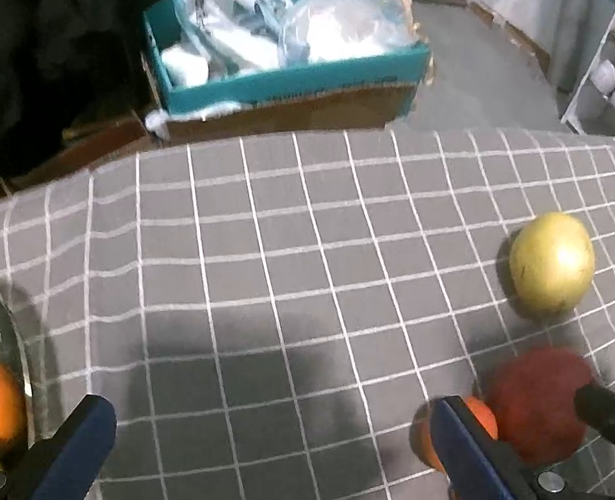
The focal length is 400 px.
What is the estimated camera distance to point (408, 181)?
309 millimetres

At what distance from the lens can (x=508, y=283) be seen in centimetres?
28.3

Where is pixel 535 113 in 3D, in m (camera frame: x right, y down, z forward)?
(0.751, -0.458, 1.076)

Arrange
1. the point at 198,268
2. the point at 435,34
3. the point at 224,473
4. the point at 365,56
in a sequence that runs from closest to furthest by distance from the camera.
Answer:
1. the point at 224,473
2. the point at 198,268
3. the point at 365,56
4. the point at 435,34

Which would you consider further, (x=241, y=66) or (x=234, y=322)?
(x=241, y=66)

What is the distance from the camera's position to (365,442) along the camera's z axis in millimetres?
210

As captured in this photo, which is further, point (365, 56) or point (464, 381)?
point (365, 56)

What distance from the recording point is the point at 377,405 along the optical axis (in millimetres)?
224

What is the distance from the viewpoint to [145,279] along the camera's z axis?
232 millimetres

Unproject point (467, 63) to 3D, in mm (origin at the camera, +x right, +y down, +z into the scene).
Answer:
(567, -653, 1182)

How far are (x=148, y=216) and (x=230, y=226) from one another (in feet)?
0.194

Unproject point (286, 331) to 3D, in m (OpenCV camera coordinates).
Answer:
(-0.013, 0.050, 0.239)

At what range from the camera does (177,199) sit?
0.888 ft

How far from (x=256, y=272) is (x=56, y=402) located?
154 millimetres

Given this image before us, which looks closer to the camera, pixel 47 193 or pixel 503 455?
pixel 503 455

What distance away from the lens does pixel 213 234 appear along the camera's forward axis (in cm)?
26.4

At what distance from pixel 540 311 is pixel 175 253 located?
0.261 meters

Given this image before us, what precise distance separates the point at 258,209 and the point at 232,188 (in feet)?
0.087

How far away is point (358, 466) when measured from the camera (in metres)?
0.201

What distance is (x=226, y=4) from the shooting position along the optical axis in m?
0.416

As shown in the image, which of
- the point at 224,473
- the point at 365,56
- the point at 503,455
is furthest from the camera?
the point at 365,56

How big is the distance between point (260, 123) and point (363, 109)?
0.490 feet

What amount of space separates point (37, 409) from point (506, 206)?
391 millimetres
